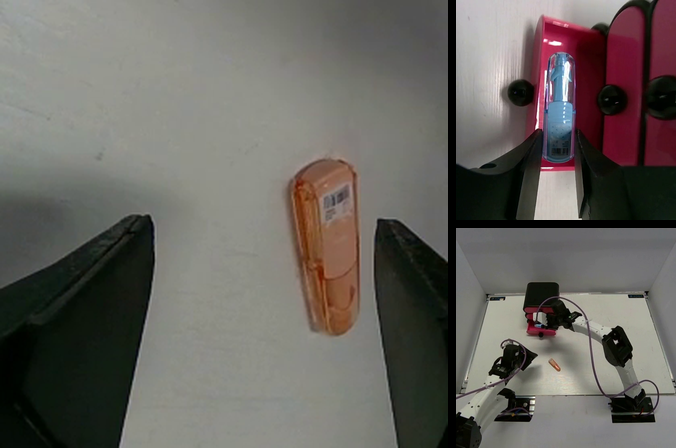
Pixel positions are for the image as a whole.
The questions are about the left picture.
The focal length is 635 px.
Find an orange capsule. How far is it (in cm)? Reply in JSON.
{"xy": [324, 243], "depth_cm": 25.5}
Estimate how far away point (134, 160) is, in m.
0.200
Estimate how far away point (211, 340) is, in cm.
24.6
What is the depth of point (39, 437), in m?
0.082
